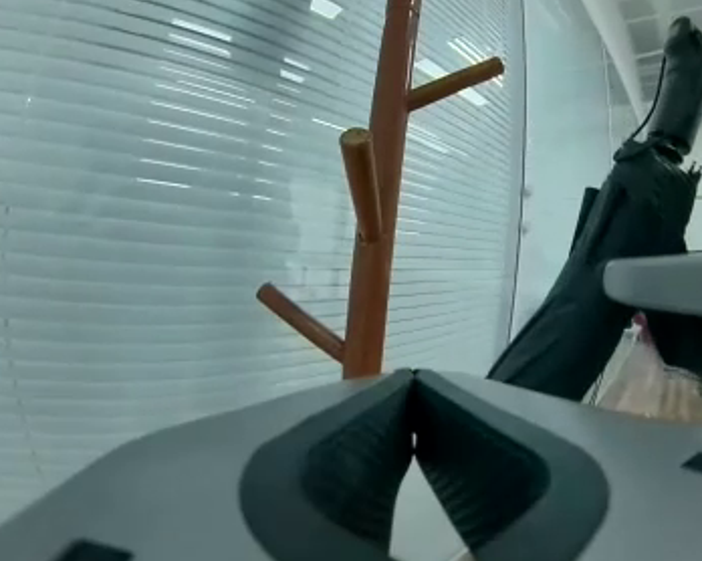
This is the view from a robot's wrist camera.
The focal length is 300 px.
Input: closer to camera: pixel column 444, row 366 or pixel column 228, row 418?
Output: pixel column 228, row 418
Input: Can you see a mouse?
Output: Nope
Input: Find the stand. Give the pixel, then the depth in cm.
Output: column 384, row 146, 22.4 cm
